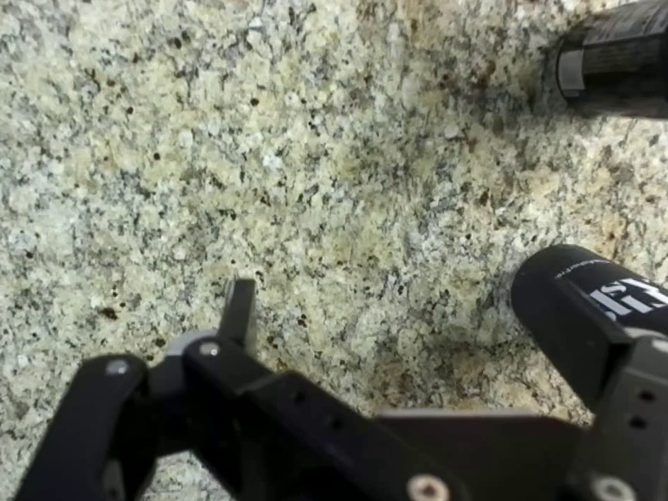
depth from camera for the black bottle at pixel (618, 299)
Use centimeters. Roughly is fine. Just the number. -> 29
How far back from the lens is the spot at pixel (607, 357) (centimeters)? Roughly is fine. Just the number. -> 13
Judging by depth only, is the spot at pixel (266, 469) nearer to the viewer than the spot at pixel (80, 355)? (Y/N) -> Y
